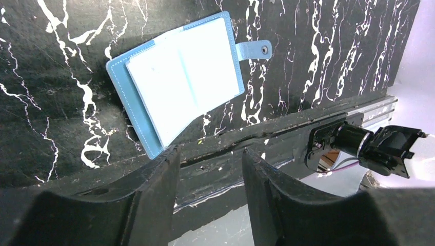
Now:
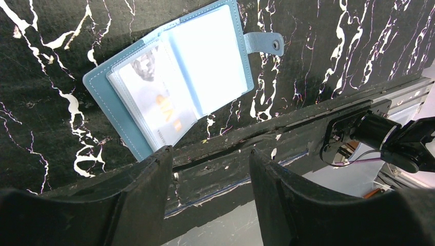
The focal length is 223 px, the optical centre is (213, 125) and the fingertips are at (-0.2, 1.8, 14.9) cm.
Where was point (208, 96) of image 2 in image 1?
[205, 96]
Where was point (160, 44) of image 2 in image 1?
[167, 45]
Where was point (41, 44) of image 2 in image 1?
[67, 39]
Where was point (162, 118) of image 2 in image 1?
[167, 111]
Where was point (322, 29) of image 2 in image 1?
[300, 45]
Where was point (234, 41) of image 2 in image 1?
[227, 50]
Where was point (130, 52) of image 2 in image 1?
[143, 48]
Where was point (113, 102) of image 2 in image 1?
[130, 92]
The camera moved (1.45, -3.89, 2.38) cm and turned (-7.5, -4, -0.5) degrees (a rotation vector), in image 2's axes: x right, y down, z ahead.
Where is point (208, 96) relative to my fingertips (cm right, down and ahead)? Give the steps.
In image 1: (205, 96)
Lens distortion: small
With the camera's turn undone = (205, 96) rotated by (7.5, 4, 0.5) degrees = (221, 66)
Disparity in y = 66 - 96 = -30 px
Pixels from centre = 66 - 125 = -59 px
Depth = (focal length * move down - pixels from centre * move ahead) / disparity = (223 * (-3.89) - (-59) * 2.38) / (-30) = (-867.47 - (-140.42)) / (-30) = -727.05 / (-30) = 24.2 cm
Right of the camera = (x - centre x) * depth / focal length = (208 - 213) * 24.2 / 223 = -0.5 cm
Down from the camera = (y - centre y) * depth / focal length = (96 - 125) * 24.2 / 223 = -3.1 cm
From the fingertips = (right, down, depth) - fingertips = (-0.5, -3.1, 24.2) - (-0.2, 1.8, 14.9) = (-0.3, -4.9, 9.3) cm
Between the fingers? no
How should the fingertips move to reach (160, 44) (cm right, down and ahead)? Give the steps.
In image 1: (167, 45)
Lens distortion: small
With the camera's turn undone = (167, 45) rotated by (7.5, 4, 0.5) degrees = (182, 11)
Disparity in y = 11 - 44 = -33 px
Pixels from centre = 11 - 125 = -114 px
Depth = (focal length * move down - pixels from centre * move ahead) / disparity = (223 * (-3.89) - (-114) * 2.38) / (-33) = (-867.47 - (-271.32)) / (-33) = -596.15 / (-33) = 18.1 cm
Right of the camera = (x - centre x) * depth / focal length = (160 - 213) * 18.1 / 223 = -4.3 cm
Down from the camera = (y - centre y) * depth / focal length = (44 - 125) * 18.1 / 223 = -6.6 cm
From the fingertips = (right, down, depth) - fingertips = (-4.3, -6.6, 18.1) - (-0.2, 1.8, 14.9) = (-4.1, -8.4, 3.2) cm
Between the fingers? no
